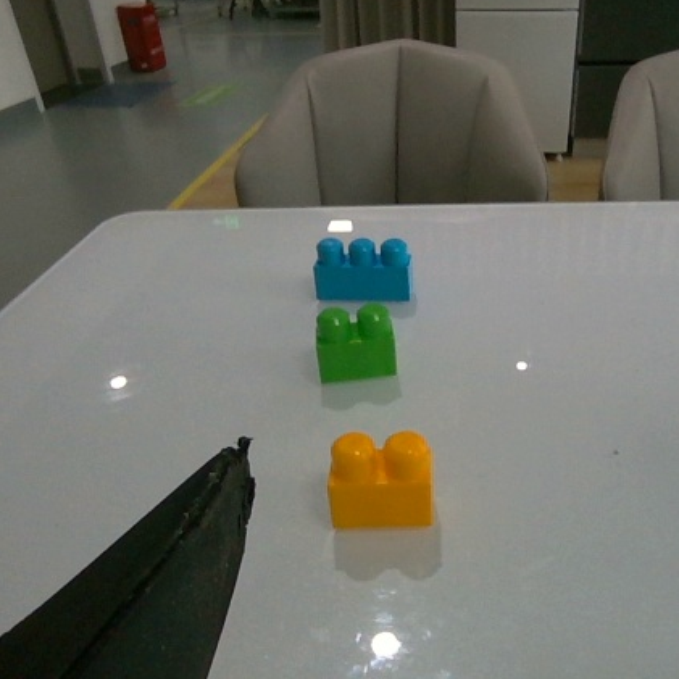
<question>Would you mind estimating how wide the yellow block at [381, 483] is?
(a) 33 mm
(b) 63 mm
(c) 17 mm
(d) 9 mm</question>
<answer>b</answer>
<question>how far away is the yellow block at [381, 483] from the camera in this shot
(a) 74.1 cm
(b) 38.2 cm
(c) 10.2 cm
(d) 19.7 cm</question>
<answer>b</answer>
